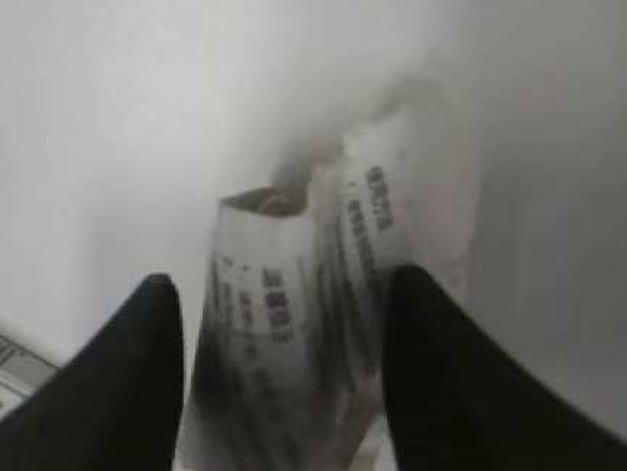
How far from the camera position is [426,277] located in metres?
0.117

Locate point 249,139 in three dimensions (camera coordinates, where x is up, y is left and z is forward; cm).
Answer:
(1.8, 1.2, 13.4)

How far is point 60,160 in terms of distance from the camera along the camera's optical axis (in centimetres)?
13.6

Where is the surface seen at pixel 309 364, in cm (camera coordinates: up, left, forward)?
(-1.8, 0.1, 10.4)

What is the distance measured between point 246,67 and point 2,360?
2.94 inches

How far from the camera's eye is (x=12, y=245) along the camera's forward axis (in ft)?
0.462

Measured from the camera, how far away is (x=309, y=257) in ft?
0.310

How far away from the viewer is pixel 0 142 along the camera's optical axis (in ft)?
0.443

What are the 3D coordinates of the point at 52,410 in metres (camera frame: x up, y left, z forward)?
(-0.019, 0.029, 0.079)

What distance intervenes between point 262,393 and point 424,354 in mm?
25

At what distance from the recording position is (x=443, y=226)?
119 mm

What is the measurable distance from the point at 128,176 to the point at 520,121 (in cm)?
7.5

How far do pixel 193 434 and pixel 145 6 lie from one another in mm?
76

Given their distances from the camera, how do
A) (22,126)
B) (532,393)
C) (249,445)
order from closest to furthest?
(532,393)
(249,445)
(22,126)

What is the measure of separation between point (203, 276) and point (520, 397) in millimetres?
75

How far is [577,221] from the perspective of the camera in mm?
137

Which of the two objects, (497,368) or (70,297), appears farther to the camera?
(70,297)

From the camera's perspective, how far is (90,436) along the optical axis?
0.075m

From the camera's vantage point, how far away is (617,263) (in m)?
0.139

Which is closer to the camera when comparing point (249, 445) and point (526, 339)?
point (249, 445)

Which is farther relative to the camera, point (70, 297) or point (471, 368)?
point (70, 297)

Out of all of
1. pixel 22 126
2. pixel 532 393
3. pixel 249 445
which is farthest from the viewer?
pixel 22 126
